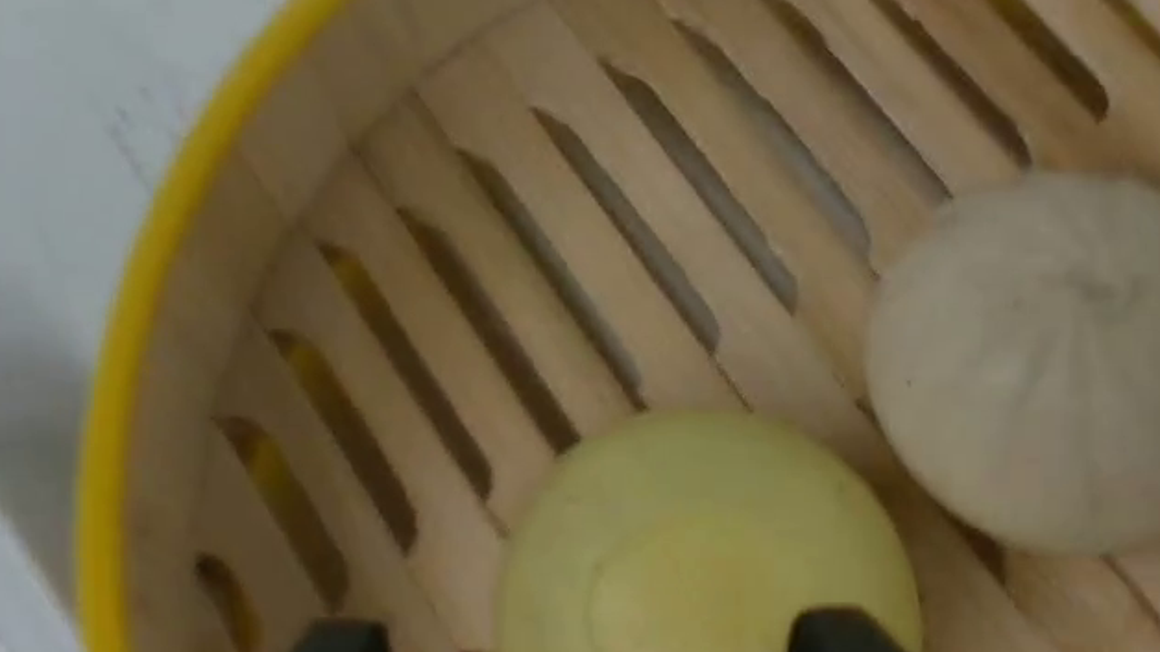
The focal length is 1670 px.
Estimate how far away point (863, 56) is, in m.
0.255
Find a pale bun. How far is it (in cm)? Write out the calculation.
Position in the image: (1070, 351)
Opposite edges: (1073, 172), (1073, 555)
Span in the image = 555 - 172 = 383 px
Real span ≈ 4.9 cm
Depth = focal length * real span / span in the image = 1670 * 4.9 / 383 = 21.4 cm
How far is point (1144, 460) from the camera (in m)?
0.205
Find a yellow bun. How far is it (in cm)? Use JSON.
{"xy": [682, 593], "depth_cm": 20.6}
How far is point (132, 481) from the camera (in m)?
0.227
